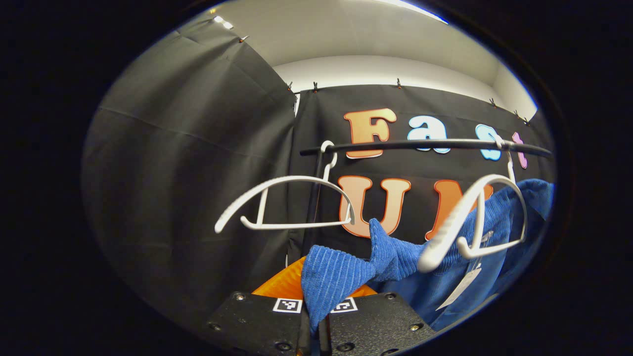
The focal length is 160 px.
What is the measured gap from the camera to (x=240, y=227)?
0.54m

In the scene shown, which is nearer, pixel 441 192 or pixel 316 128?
pixel 441 192

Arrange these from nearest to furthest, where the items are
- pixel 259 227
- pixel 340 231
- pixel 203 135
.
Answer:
pixel 259 227
pixel 203 135
pixel 340 231

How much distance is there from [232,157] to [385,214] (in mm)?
654

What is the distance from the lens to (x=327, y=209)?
770 mm

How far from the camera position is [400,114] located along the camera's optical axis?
0.65 meters

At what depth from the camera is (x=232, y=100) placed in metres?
0.46

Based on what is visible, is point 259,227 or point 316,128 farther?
point 316,128

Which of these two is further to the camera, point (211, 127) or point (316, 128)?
point (316, 128)

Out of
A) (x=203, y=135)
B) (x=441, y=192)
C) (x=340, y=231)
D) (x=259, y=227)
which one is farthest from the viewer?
(x=340, y=231)

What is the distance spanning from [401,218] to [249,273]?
28.15 inches

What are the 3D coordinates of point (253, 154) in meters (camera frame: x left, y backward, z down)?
(0.252, -0.601, -0.119)

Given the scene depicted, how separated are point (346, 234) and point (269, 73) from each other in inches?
40.56

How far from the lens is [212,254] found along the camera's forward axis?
40.9 centimetres

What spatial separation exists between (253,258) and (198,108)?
0.70m

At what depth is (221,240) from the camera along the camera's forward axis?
1.483 ft

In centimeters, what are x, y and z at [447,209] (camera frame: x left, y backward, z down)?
(-57.2, -49.6, 14.5)

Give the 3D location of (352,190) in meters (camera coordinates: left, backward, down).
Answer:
(-0.163, -0.686, 0.052)

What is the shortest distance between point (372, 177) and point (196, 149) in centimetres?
67.2

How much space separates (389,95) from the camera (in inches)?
27.19

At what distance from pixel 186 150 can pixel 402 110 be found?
3.032 feet

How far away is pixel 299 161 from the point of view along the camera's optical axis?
84.0 centimetres

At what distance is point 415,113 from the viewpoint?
2.015 ft
